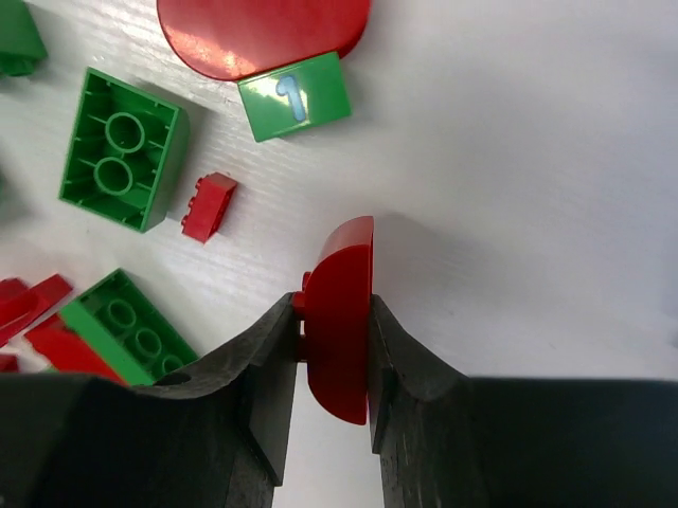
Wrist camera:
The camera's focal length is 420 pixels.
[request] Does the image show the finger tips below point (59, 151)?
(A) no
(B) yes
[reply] (B) yes
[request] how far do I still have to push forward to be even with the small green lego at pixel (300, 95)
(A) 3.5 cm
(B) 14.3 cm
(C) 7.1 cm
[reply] (A) 3.5 cm
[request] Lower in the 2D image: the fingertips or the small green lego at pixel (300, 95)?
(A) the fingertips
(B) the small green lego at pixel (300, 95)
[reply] (A) the fingertips
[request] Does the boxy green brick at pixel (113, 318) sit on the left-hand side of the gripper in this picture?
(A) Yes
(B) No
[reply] (A) Yes
